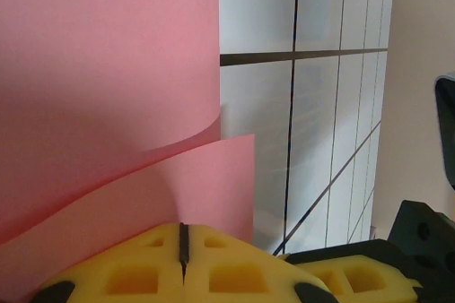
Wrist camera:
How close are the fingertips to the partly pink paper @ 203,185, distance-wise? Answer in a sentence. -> The distance separating the partly pink paper @ 203,185 from the fingertips is 0.9 in.
